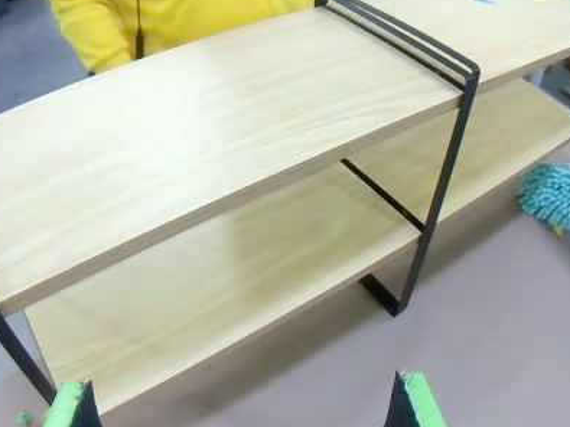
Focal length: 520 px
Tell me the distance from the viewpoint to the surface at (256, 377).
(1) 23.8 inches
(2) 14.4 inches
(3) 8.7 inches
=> (1)
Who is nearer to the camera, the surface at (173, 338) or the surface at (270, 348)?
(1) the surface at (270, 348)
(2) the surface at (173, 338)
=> (2)
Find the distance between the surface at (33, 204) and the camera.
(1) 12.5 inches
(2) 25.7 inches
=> (1)
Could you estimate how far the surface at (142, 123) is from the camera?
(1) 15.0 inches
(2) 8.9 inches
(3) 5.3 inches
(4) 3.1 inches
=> (1)
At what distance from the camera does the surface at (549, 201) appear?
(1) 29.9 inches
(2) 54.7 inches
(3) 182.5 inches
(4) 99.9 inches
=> (1)
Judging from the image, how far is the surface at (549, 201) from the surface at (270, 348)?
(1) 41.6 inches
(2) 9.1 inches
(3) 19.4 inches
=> (3)
